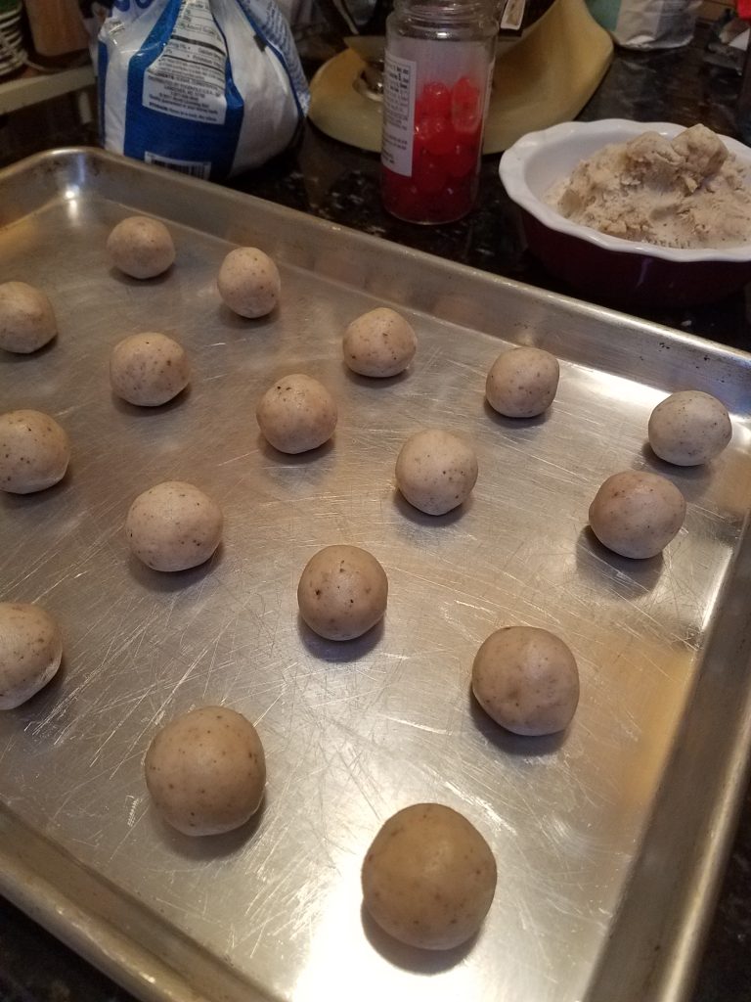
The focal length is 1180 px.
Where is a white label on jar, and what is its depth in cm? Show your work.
Position in the image: (399, 113)
Edge pixels: (398, 56), (398, 173)
Size in the image = 173 - 56 = 117 px
Real size ≈ 6.8 cm
Depth = focal length · real size / size in the image = 1180 · 6.8 / 117 = 68.6 cm
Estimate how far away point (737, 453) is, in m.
0.604
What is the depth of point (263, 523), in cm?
57.7
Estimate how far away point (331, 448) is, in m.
0.611
